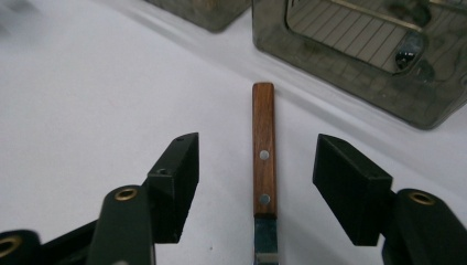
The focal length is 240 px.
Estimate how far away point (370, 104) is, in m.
0.170
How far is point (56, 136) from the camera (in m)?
0.189
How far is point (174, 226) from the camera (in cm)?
7.0
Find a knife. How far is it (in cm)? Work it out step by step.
Location: (264, 202)
Opposite edges: (254, 174), (276, 173)
Size in pixels = sqrt((276 - 254)^2 + (174 - 173)^2) = 22 px
Real size: about 1.3 cm
Depth = focal length * real size / size in pixels = 240 * 1.3 / 22 = 14.2 cm
